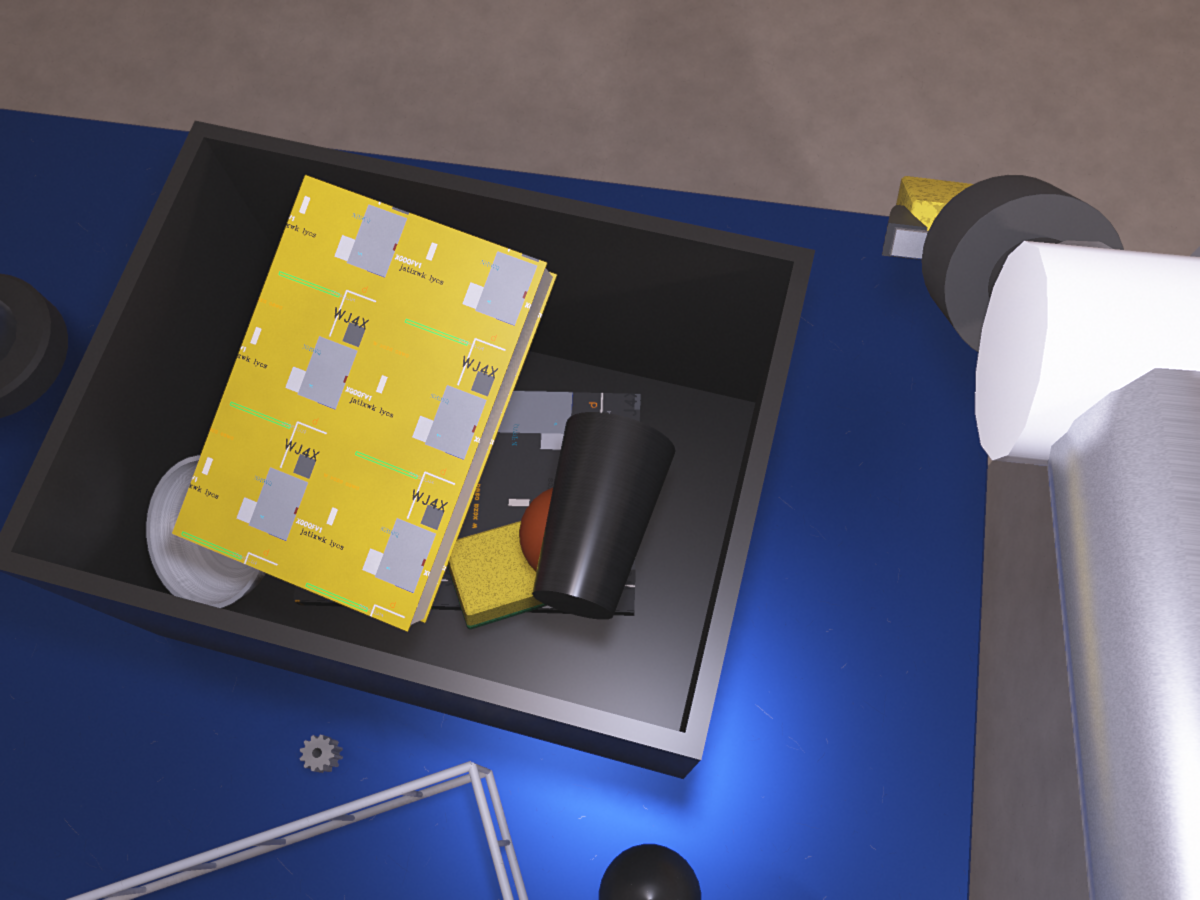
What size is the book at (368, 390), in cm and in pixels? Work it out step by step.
Physical size: about 21.9 cm
Edges: (296, 584), (432, 221)
Size in the image = sqrt((432 - 296)^2 + (584 - 221)^2) = 388 px
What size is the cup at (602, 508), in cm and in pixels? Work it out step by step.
Physical size: about 12.3 cm
Edges: (576, 615), (625, 417)
Size in the image = sqrt((625 - 576)^2 + (615 - 417)^2) = 204 px
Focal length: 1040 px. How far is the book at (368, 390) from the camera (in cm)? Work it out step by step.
Depth = focal length * physical size / size in the image = 1040 * 21.9 / 388 = 58.7 cm
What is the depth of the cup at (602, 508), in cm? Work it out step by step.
Depth = focal length * physical size / size in the image = 1040 * 12.3 / 204 = 62.7 cm
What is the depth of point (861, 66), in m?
1.844
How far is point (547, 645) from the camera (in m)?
0.759
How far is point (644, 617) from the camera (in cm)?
76.4
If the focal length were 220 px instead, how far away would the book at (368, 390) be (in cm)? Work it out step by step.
Depth = focal length * physical size / size in the image = 220 * 21.9 / 388 = 12.4 cm
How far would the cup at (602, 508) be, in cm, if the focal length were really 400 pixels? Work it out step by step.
Depth = focal length * physical size / size in the image = 400 * 12.3 / 204 = 24.1 cm
